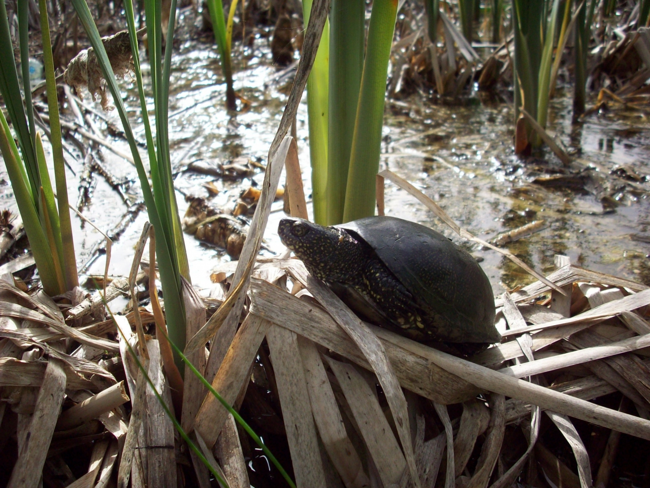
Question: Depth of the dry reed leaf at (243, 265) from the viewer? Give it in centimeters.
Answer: 36.6 cm.

